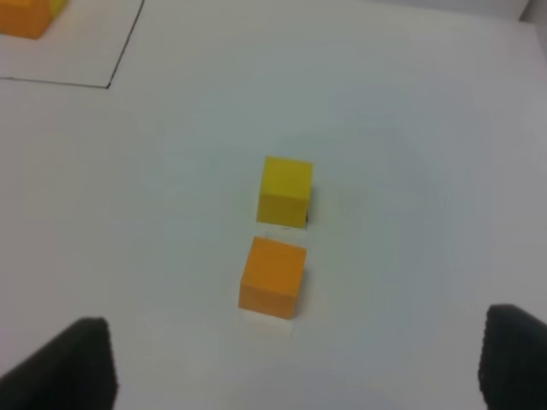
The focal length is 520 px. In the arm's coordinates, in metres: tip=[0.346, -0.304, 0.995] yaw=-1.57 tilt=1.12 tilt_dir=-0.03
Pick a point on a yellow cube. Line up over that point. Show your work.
Yellow cube: pixel (284, 190)
Where the gripper would land: below the picture
Gap right in the picture ≈ 0.025 m
Gap up in the picture ≈ 0.223 m
Picture right, in the arm's axes = (cos(yaw), sin(yaw)) = (cos(-1.57), sin(-1.57)) = (0.001, -1.000)
Picture up, in the arm's axes = (-sin(yaw), cos(yaw)) = (1.000, 0.001)
Move = gap right * picture right + gap up * picture up = 0.025 * (0.001, -1.000) + 0.223 * (1.000, 0.001) = (0.223, -0.025) m
Goal = tip + move = (0.346, -0.304) + (0.223, -0.025) = (0.569, -0.329) m
Length of the move = sqrt(0.223^2 + (-0.025)^2) = 0.224 m
Lined up before moving (within 0.02 m)? 0.224 >= 0.02, so no
